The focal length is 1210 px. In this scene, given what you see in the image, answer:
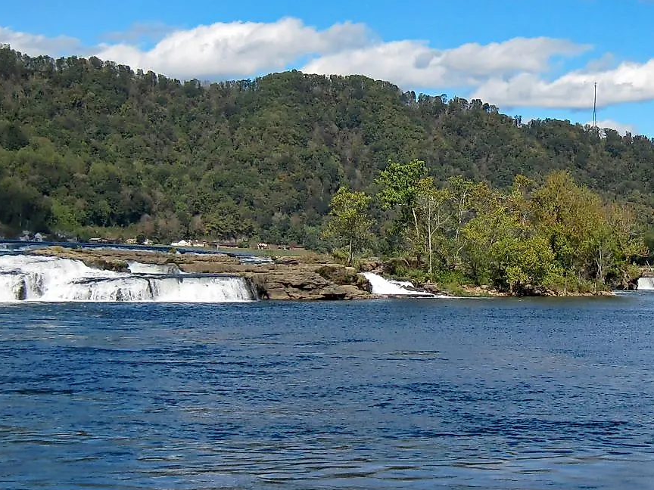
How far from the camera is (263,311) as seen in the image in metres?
76.1

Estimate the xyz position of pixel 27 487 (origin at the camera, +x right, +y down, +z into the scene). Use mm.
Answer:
(-4777, 3903, 20492)

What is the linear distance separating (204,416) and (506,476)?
395 inches

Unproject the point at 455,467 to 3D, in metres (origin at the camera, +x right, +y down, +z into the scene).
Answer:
(2.38, 4.13, 22.50)

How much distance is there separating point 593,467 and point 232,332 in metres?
37.2

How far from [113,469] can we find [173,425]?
222 inches

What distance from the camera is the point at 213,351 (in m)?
47.5

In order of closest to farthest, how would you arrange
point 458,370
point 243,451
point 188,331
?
point 243,451 → point 458,370 → point 188,331

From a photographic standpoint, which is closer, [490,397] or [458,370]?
[490,397]

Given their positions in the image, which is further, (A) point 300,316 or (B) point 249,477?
(A) point 300,316

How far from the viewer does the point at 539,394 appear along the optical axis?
1372 inches

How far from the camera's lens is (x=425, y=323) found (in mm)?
67130

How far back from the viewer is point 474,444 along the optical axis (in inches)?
999

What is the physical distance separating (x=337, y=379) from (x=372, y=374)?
1.95 metres

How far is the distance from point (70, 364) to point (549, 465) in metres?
22.8

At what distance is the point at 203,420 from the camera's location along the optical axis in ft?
94.6

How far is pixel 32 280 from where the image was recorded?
81.4 m

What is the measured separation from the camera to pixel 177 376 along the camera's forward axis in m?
38.3

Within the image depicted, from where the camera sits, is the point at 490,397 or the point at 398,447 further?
the point at 490,397

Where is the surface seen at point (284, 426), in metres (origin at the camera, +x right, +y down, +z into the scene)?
(-0.93, 4.11, 27.90)

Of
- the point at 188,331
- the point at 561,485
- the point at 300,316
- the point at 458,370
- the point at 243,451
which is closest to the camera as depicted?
the point at 561,485

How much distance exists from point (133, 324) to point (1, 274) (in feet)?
72.8

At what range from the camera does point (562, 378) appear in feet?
129
